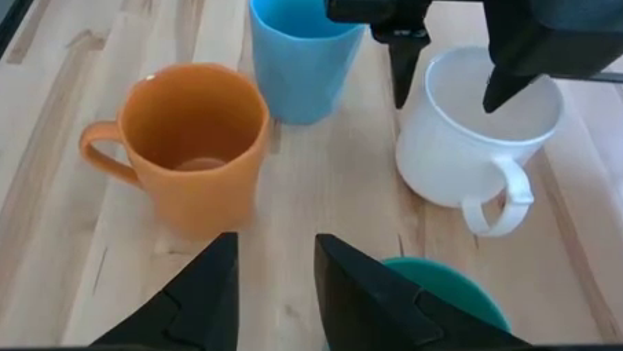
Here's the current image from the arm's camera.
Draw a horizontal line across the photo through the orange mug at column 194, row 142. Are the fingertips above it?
No.
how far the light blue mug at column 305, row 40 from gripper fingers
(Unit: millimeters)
220mm.
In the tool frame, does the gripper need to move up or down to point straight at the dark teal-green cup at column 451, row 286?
Down.
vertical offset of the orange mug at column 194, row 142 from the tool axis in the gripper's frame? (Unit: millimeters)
Down 33mm.
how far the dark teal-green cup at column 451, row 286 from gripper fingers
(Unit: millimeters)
129mm.
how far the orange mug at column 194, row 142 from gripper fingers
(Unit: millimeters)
220mm.
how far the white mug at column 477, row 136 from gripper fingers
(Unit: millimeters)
189mm.
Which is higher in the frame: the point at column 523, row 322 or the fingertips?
The fingertips.
